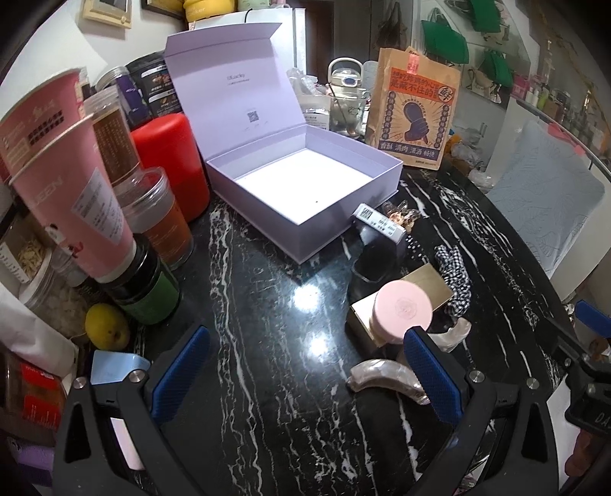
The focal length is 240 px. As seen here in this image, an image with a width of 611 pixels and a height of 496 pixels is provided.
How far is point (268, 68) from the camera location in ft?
1.11

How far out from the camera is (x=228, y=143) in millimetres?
341

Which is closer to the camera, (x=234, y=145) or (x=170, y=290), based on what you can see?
(x=170, y=290)

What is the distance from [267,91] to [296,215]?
0.860 ft

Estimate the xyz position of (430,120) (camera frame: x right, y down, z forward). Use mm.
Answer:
(238, -262, 341)

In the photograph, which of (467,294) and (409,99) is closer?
(467,294)

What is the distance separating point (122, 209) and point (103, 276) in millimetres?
70

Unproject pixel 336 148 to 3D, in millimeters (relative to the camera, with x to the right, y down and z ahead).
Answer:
(60, -205, 404)

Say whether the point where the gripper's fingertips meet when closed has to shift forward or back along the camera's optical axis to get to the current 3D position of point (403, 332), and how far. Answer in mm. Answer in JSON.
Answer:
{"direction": "forward", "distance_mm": 25}

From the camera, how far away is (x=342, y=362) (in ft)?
0.65

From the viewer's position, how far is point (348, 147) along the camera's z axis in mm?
383

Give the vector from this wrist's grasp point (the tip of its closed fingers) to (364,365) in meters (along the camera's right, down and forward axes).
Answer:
(0.048, 0.050, 0.037)

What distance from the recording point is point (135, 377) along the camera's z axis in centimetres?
6.1

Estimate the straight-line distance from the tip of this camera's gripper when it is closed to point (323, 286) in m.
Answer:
0.12

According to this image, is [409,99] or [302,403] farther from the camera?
[409,99]

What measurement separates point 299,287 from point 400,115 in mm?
357

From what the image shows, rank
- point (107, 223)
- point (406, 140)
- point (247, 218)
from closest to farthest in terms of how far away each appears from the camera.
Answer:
point (107, 223) → point (247, 218) → point (406, 140)

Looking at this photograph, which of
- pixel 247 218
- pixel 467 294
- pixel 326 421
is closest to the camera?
pixel 326 421

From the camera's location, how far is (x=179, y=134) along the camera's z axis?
0.23m

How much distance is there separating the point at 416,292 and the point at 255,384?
0.16 m

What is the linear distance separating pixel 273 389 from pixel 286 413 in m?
0.02

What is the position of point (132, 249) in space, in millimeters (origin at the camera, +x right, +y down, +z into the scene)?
(-159, -8, 174)

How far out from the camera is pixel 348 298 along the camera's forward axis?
0.790ft

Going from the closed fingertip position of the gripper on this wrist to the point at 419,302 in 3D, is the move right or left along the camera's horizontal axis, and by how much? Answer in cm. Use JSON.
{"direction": "right", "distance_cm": 9.2}

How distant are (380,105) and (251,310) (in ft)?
1.30

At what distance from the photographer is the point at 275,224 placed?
26.2 centimetres

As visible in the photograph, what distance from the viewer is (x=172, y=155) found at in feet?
0.79
